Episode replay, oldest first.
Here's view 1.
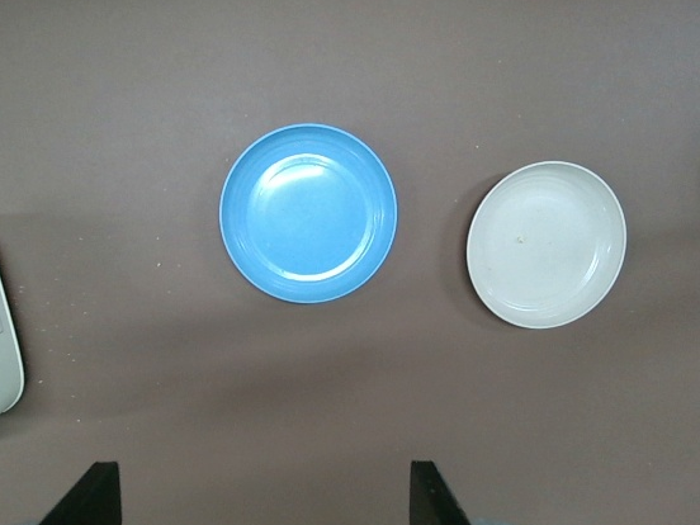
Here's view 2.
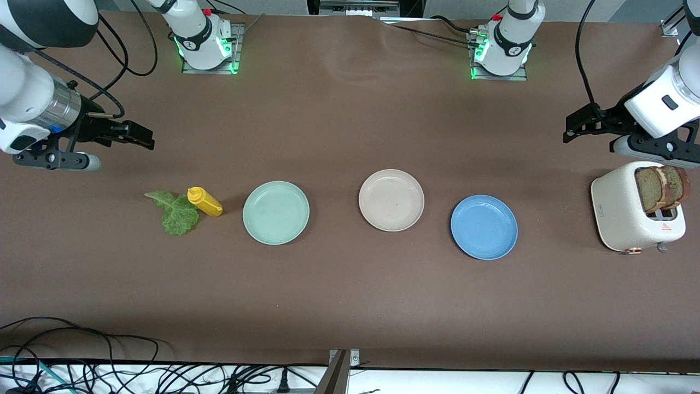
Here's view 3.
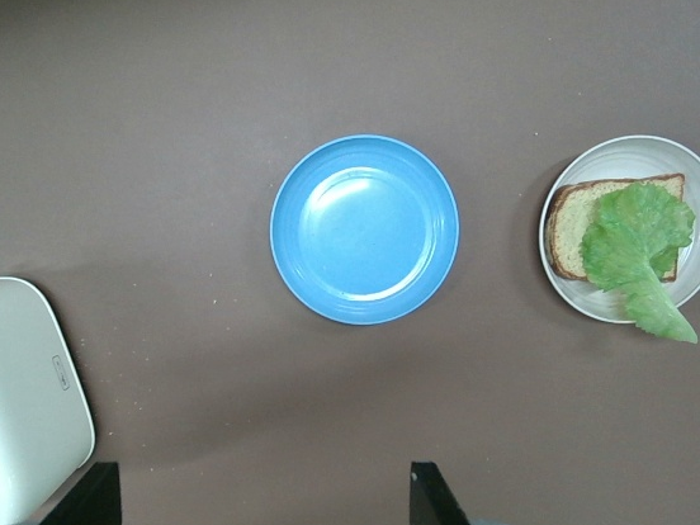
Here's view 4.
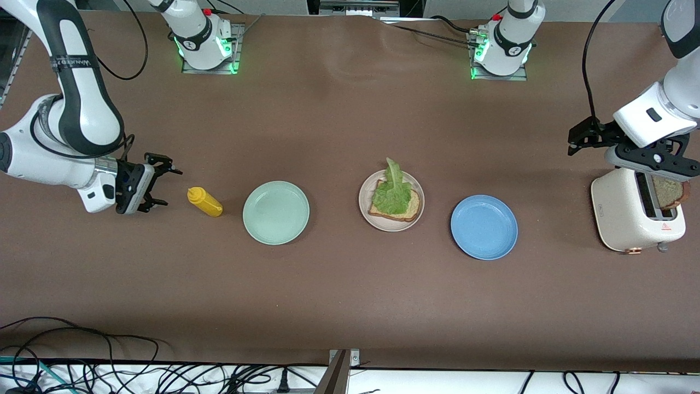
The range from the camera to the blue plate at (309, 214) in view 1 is five hundred sixty-two millimetres.
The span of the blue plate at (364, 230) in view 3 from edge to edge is one hundred ninety-nine millimetres.
